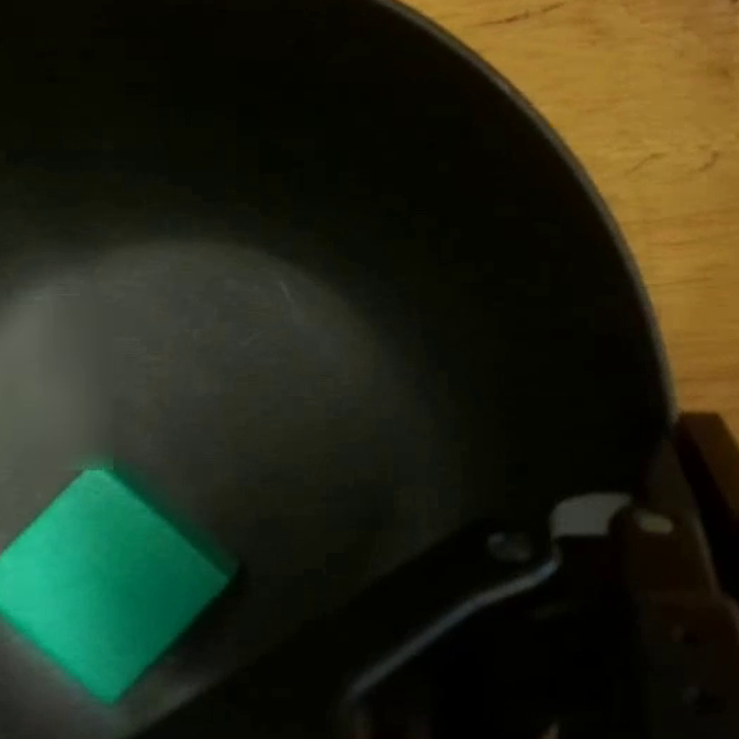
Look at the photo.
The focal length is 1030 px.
**Compared to 8 cm, is the green block at column 107, row 584 wider? True or false?**
False

**Find the depth of the green block at column 107, row 584. Reply in plain English.**
That's 20.2 cm.

